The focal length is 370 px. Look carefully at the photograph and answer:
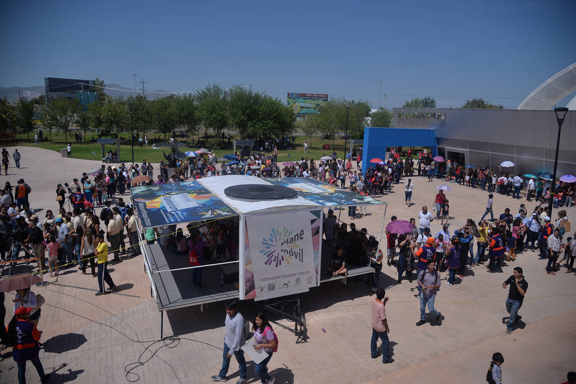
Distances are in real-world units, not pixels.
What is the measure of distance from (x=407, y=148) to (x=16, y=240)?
173 feet

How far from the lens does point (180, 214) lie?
8133 mm

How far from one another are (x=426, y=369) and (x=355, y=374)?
137 cm

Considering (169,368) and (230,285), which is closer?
(169,368)

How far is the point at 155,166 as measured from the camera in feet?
102

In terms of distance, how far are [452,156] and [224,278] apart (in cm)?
2688

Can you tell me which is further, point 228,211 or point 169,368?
point 228,211

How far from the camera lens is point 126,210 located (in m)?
13.0

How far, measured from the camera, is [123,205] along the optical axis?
13.4 m

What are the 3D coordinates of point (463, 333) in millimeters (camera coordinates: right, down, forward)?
(3919, 3175, 8219)

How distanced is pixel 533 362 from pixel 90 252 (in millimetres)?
10758

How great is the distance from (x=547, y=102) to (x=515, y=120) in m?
9.04

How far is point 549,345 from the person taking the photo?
7750mm

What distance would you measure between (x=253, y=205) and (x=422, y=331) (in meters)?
4.75

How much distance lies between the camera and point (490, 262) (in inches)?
460

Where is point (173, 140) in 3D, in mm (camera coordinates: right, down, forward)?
(-10193, -4604, 32844)

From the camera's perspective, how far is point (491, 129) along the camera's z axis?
85.7 feet

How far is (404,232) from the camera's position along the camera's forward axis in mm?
10453

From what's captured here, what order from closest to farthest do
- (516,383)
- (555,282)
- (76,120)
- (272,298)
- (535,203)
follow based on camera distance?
(516,383) < (272,298) < (555,282) < (535,203) < (76,120)

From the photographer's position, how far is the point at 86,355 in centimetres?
714

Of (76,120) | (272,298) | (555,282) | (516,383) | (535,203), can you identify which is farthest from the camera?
(76,120)

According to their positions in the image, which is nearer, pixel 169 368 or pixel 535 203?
pixel 169 368

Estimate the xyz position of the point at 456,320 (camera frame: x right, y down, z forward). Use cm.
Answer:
(402, 307, 878)
